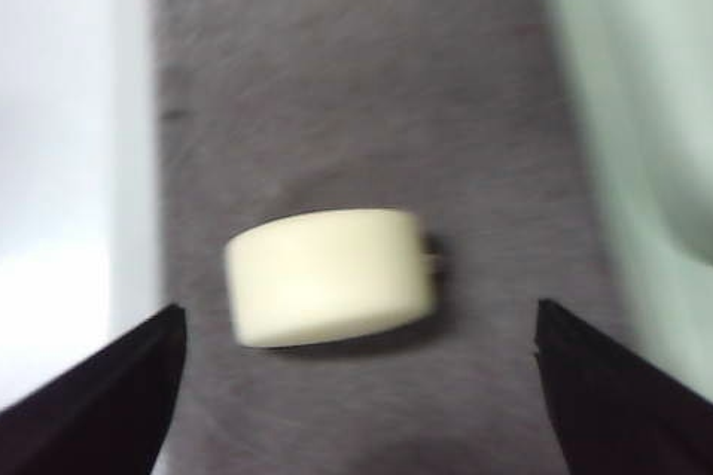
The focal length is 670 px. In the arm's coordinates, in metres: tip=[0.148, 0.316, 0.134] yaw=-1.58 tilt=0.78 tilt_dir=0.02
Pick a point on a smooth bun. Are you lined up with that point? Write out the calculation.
Smooth bun: pixel (331, 276)
Going straight down, the gripper lands at: (368, 382)
Error right in the picture ≈ -0.010 m
Error up in the picture ≈ 0.025 m
Picture right, in the arm's axes = (cos(yaw), sin(yaw)) = (cos(-1.58), sin(-1.58)) = (-0.009, -1.000)
Picture up, in the arm's axes = (-sin(yaw), cos(yaw)) = (1.000, -0.009)
Move = error right × picture right + error up × picture up = -0.010 × (-0.009, -1.000) + 0.025 × (1.000, -0.009) = (0.025, 0.010) m
Target = tip + move = (0.148, 0.316) + (0.025, 0.010) = (0.173, 0.326) m
Distance to move = √(0.025² + 0.010²) = 0.027 m
Lined up (within 0.02 m)? 0.027 ≥ 0.02, so no
